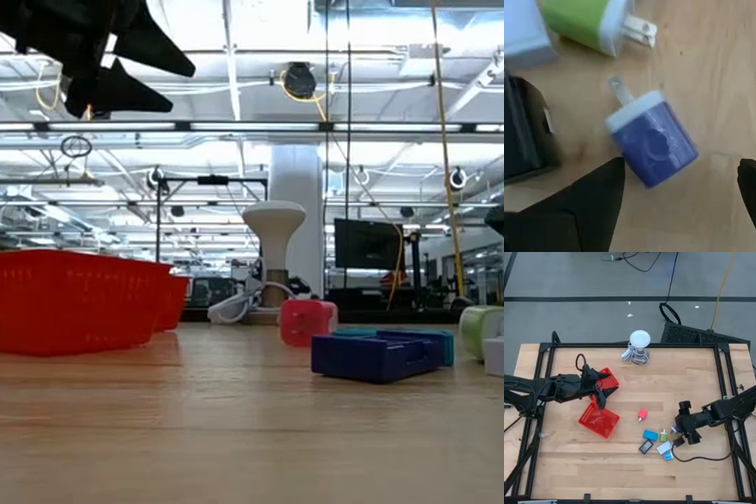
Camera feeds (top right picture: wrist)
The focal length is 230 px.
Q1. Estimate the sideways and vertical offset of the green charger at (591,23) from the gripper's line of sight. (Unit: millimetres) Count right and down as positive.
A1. -40, -64

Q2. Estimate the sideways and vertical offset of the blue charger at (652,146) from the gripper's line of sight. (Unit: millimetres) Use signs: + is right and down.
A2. -13, -16

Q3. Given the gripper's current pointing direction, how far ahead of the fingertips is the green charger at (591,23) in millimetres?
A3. 15

